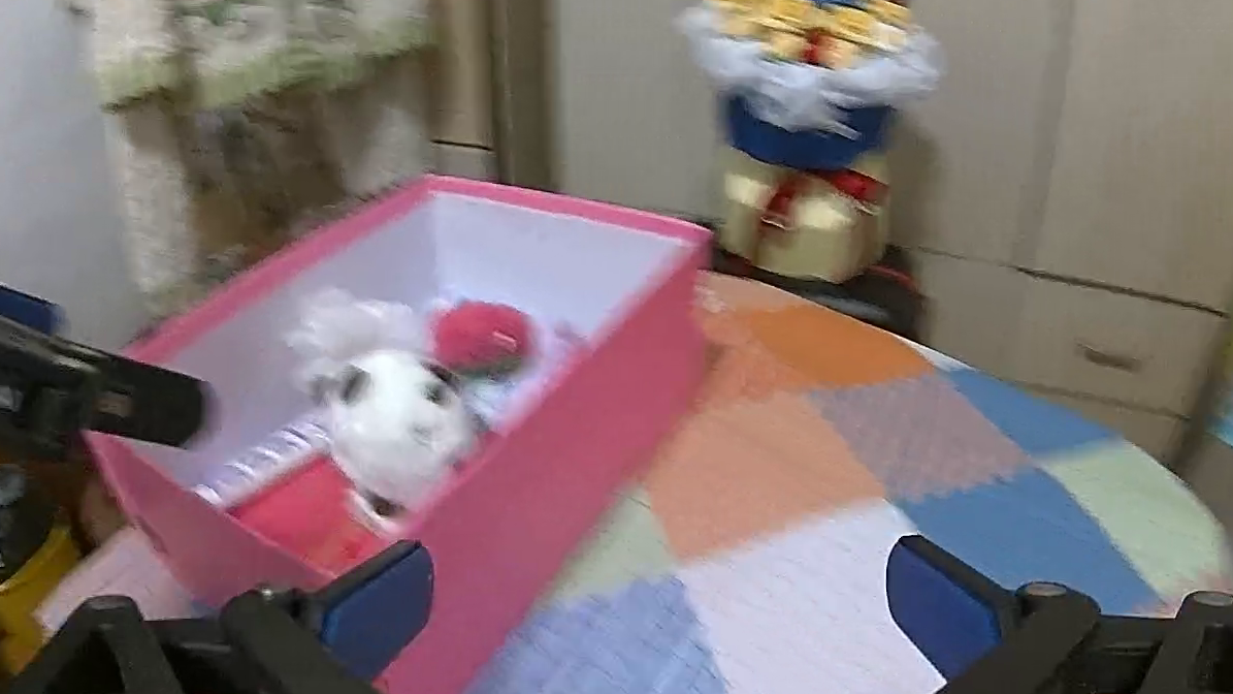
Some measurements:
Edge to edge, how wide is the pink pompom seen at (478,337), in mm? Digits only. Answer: 53
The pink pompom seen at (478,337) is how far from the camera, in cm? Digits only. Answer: 39.6
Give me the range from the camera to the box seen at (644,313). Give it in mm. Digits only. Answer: 373
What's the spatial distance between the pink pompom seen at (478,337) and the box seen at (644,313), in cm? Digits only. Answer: 9.1
